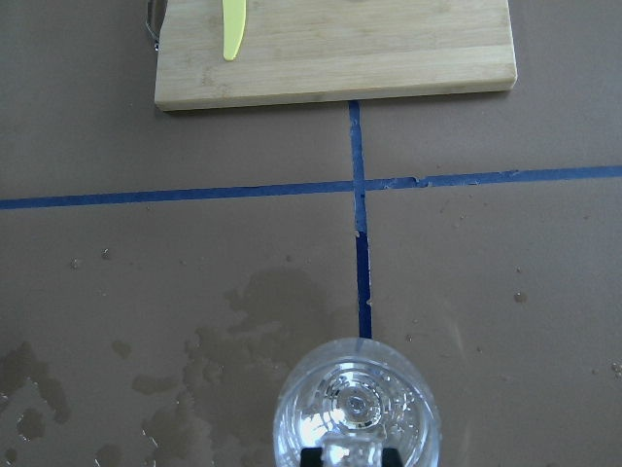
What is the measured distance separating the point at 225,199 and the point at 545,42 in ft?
1.074

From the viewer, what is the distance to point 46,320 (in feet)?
1.321

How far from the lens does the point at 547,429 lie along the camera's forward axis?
0.340 m

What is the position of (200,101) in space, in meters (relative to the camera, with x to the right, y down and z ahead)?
(-0.104, -0.122, 0.420)

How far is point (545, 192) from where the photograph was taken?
0.380 meters

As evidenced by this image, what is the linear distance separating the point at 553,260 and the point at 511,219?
4.6cm

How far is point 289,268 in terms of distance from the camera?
390 mm

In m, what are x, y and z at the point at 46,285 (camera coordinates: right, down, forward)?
(-0.243, 0.049, 0.410)

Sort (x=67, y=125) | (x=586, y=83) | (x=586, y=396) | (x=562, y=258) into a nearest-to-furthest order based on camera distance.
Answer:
(x=586, y=396) → (x=562, y=258) → (x=586, y=83) → (x=67, y=125)

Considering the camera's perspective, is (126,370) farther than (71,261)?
No

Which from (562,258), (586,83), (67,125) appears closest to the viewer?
(562,258)

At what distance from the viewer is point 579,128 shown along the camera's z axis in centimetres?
39.0

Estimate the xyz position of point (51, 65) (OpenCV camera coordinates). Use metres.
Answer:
(-0.271, -0.173, 0.465)

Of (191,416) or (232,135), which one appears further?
(232,135)

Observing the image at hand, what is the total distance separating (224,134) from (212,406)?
0.242 metres

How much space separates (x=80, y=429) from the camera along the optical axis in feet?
1.240

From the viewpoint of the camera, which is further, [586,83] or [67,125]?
[67,125]

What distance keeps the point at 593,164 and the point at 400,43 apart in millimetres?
198

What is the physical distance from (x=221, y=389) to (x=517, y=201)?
0.967 feet

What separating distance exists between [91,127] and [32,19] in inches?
6.13

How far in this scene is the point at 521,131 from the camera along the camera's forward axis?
1.296 feet

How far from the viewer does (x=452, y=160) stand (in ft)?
1.299

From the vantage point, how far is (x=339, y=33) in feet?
1.372
